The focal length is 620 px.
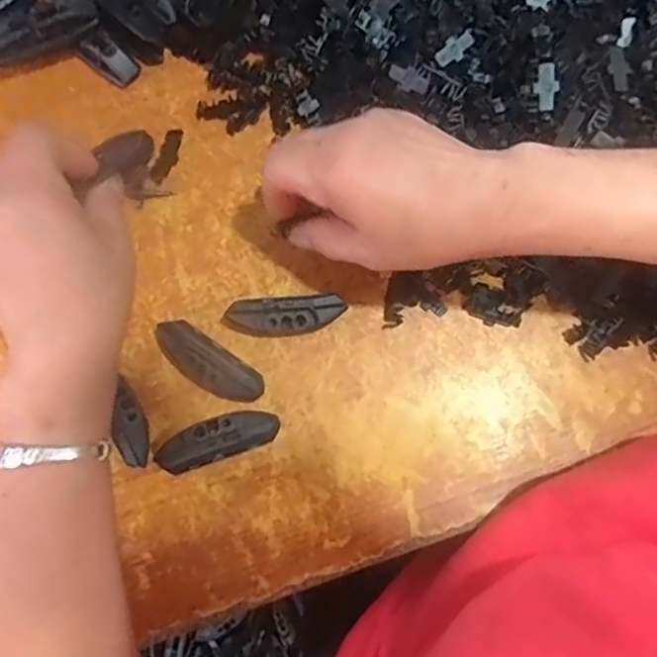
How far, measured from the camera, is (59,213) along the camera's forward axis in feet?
0.977

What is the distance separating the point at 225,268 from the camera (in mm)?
390

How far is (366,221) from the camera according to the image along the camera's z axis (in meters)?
0.297

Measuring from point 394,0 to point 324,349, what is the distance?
21.8cm

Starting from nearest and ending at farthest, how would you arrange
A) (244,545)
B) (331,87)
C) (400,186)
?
1. (400,186)
2. (244,545)
3. (331,87)

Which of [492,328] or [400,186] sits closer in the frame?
[400,186]

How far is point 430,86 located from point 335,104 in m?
0.063

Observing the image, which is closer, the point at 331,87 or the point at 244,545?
the point at 244,545

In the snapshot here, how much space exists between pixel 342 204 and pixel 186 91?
0.185 meters

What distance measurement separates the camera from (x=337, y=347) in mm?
381

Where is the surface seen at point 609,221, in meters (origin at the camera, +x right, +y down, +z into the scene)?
(0.128, -0.049, 0.284)

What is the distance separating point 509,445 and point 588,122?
197 mm

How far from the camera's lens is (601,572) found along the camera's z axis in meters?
0.268

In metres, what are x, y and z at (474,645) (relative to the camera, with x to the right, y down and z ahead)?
(0.067, 0.145, 0.284)

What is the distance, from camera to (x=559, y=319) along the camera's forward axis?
385 millimetres

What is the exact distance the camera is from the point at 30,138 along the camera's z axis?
12.15 inches

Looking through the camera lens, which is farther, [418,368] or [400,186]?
[418,368]

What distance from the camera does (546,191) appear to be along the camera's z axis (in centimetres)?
28.5

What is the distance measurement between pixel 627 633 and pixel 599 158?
0.667ft

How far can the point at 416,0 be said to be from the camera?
1.239ft

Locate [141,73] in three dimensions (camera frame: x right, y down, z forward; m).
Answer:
(-0.125, -0.171, 0.416)

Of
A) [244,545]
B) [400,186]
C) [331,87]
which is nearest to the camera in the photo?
[400,186]

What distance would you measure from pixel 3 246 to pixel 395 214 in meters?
0.189
